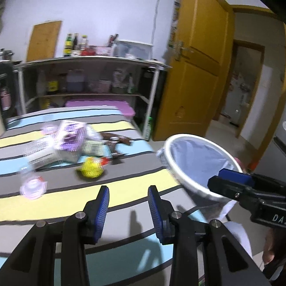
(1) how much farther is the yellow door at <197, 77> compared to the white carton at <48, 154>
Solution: About 936 mm.
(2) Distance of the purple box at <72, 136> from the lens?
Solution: About 216 mm.
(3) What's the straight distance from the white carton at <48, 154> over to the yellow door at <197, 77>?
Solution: About 1332 mm.
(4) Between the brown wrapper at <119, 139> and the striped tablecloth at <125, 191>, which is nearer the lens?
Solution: The striped tablecloth.
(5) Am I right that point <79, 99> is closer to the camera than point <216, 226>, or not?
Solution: Nope.
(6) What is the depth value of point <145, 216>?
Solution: About 172 mm.
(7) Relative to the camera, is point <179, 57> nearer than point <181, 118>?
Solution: Yep.
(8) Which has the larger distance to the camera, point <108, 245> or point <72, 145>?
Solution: Point <72, 145>.
